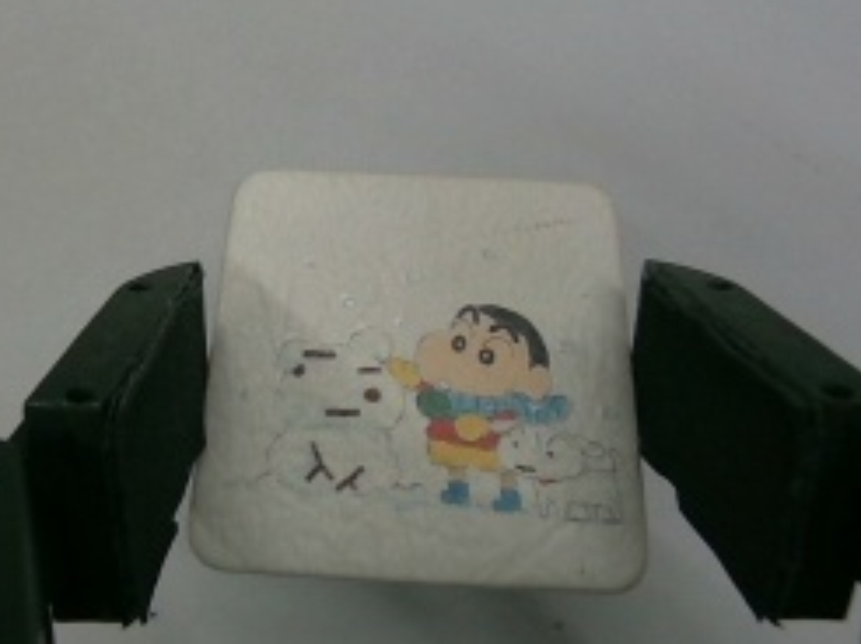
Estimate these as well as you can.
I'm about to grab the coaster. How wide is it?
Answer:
50 millimeters.
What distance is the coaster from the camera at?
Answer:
86 millimeters.
